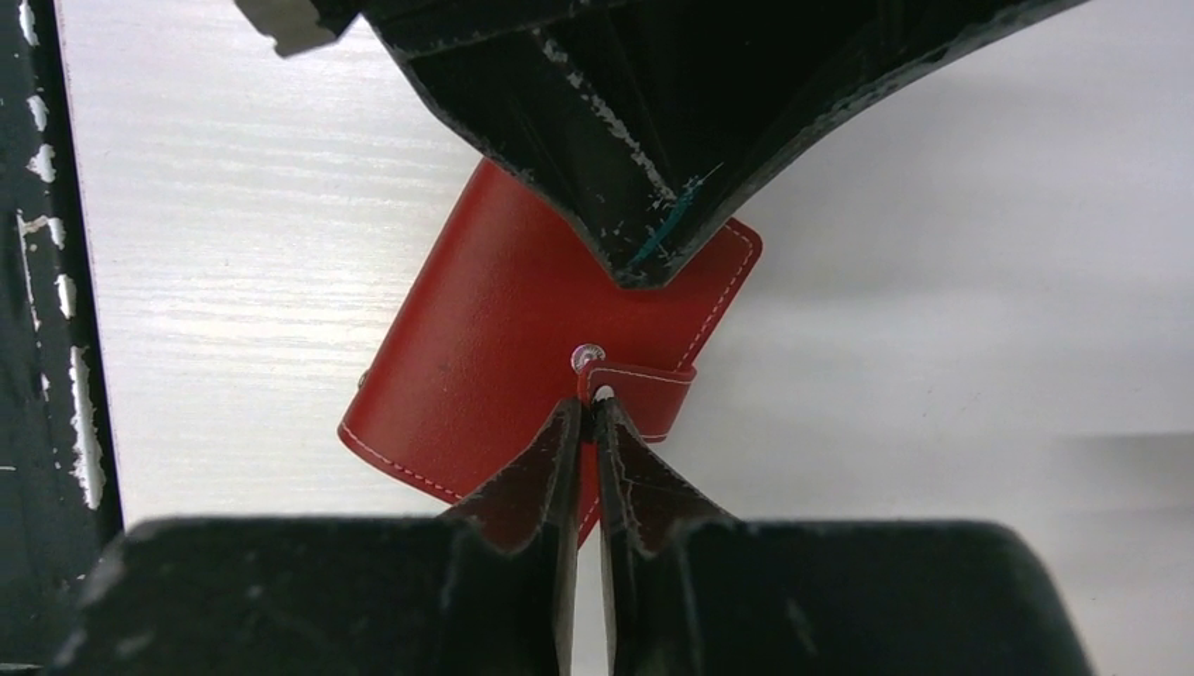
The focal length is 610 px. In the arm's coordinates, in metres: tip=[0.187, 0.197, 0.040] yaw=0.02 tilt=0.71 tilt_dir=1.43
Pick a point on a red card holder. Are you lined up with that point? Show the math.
Red card holder: pixel (516, 299)
Spot straight below the gripper: (572, 374)
Gap right in the picture ≈ -0.016 m
Gap up in the picture ≈ 0.025 m
Picture right, in the arm's axes = (cos(yaw), sin(yaw)) = (cos(0.02), sin(0.02)) = (1.000, 0.020)
Picture up, in the arm's axes = (-sin(yaw), cos(yaw)) = (-0.020, 1.000)
Move = gap right × picture right + gap up × picture up = -0.016 × (1.000, 0.020) + 0.025 × (-0.020, 1.000) = (-0.017, 0.025) m
Goal = tip + move = (0.187, 0.197) + (-0.017, 0.025) = (0.170, 0.222) m
Length of the move = √((-0.017)² + 0.025²) = 0.030 m
Lined up (within 0.02 m)? 0.030 ≥ 0.02, so no
